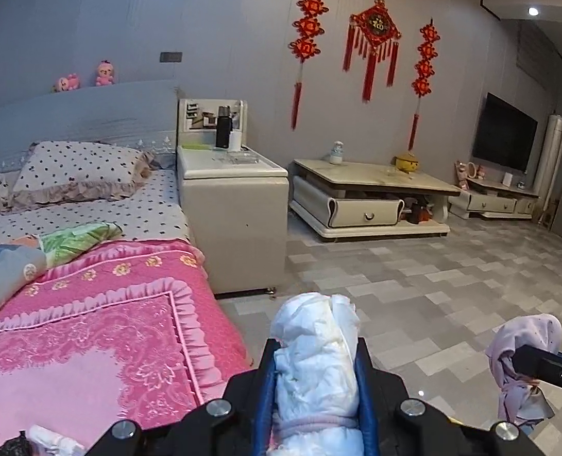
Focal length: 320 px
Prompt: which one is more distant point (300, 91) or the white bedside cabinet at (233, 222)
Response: Point (300, 91)

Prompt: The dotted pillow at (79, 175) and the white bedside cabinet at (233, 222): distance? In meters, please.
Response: About 0.88 meters

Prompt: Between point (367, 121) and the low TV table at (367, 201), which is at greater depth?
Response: Point (367, 121)

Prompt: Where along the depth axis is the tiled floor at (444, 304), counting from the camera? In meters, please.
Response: About 1.55 meters

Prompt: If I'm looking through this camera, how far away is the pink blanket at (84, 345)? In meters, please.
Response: About 0.46 meters

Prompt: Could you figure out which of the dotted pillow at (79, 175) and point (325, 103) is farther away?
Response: Point (325, 103)

